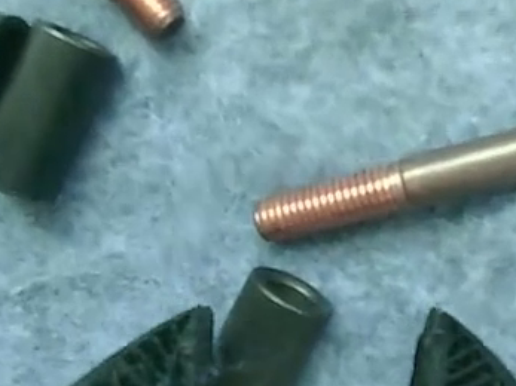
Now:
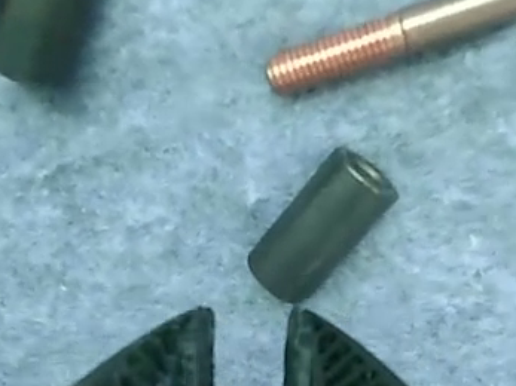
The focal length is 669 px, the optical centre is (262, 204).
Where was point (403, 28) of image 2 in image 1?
[404, 180]
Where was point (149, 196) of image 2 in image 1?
[120, 328]
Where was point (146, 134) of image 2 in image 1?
[127, 261]
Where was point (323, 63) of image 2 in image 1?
[314, 210]
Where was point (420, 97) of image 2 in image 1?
[429, 256]
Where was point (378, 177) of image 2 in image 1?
moved
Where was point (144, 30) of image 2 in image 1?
[139, 154]
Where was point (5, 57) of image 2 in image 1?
out of view
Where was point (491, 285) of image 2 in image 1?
out of view
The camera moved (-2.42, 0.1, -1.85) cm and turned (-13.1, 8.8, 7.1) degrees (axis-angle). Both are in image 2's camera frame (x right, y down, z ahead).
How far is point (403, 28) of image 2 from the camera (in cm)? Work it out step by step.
In image 1: (404, 180)
Lens distortion: small
With the camera's turn undone = (404, 180) rotated by (13.1, -8.8, -7.1) degrees = (289, 13)
Disparity in x = 289 - 403 = -114 px
Pixels from centre = 289 - 262 = 27 px
Depth = (focal length * move right - pixels from centre * move ahead) / disparity = (669 * (-2.42) - 27 * (-1.85)) / (-114) = (-1618.98 - (-49.95)) / (-114) = -1569.03 / (-114) = 13.8 cm
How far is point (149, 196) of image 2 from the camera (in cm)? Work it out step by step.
In image 1: (120, 328)
Lens distortion: small
With the camera's turn undone = (120, 328) rotated by (13.1, -8.8, -7.1) degrees = (19, 199)
Disparity in x = 19 - 149 = -130 px
Pixels from centre = 19 - 262 = -243 px
Depth = (focal length * move right - pixels from centre * move ahead) / disparity = (669 * (-2.42) - (-243) * (-1.85)) / (-130) = (-1618.98 - 449.55) / (-130) = -2068.53 / (-130) = 15.9 cm
